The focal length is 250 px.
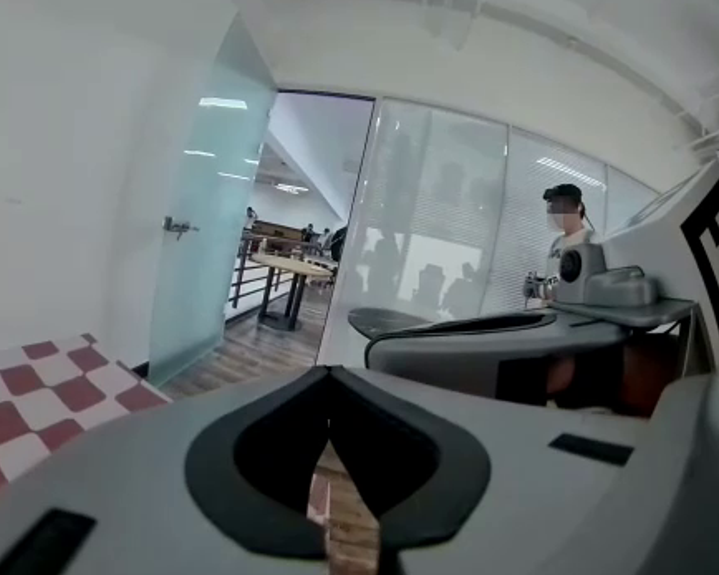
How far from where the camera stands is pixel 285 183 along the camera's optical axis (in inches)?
118.45

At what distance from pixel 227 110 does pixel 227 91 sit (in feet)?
0.388

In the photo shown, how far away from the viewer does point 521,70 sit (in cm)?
152.8

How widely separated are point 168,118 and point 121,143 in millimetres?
292

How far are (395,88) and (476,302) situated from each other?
1810 mm

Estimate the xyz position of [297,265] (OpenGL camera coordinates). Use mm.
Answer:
(-728, 245, -2879)

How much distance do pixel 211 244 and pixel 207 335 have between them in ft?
2.545

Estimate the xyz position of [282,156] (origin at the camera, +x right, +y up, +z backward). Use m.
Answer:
(-0.920, 1.584, -2.672)

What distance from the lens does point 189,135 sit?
0.991 m

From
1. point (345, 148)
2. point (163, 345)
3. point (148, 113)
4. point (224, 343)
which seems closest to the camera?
point (148, 113)

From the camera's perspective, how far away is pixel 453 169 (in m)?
1.753

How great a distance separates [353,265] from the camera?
6.204 ft

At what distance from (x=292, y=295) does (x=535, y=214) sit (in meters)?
2.680

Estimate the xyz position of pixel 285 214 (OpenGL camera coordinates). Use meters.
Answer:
(-0.971, 0.957, -3.114)

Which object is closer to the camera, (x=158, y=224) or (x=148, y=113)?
(x=148, y=113)

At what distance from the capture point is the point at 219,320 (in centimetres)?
194.6

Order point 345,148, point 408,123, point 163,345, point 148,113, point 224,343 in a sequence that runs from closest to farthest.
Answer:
point 148,113, point 163,345, point 408,123, point 224,343, point 345,148

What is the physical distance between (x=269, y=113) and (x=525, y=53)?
2419 millimetres

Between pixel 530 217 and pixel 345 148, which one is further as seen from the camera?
pixel 345 148

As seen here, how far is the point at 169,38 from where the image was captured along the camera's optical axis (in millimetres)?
602

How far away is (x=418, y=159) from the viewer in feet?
5.738

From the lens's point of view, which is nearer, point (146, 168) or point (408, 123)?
point (146, 168)

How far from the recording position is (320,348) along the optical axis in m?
1.992
